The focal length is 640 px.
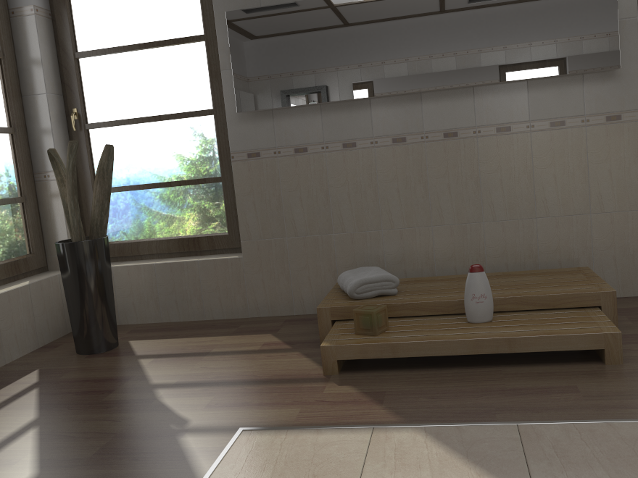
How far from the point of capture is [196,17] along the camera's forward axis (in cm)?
416

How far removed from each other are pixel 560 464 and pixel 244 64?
2.85 meters

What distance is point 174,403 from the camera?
277 cm

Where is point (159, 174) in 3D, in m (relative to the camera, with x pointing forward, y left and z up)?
(4.36, 1.08, 0.43)

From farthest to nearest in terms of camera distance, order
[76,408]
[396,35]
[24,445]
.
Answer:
[396,35], [76,408], [24,445]

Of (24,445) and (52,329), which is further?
(52,329)

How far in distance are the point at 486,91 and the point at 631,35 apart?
2.71ft

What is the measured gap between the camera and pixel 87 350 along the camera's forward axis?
12.1 ft

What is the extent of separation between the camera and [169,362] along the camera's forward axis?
11.1 ft

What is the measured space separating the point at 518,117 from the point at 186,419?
96.8 inches

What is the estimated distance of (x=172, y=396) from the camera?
286 centimetres

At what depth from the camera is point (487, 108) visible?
12.2ft

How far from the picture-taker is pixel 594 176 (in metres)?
3.64

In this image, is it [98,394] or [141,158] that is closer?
[98,394]

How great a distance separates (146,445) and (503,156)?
8.22 feet

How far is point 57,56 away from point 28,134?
57 centimetres

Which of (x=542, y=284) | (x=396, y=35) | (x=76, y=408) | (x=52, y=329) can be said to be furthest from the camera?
(x=52, y=329)

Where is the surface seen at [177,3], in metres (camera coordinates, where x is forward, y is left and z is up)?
(4.17, 0.92, 1.53)

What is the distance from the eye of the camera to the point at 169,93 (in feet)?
14.0

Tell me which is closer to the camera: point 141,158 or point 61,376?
point 61,376

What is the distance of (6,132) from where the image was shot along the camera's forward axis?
4.08 meters

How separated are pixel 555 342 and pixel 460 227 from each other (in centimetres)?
125

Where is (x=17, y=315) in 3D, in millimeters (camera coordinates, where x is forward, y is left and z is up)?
(3805, 1758, -446)
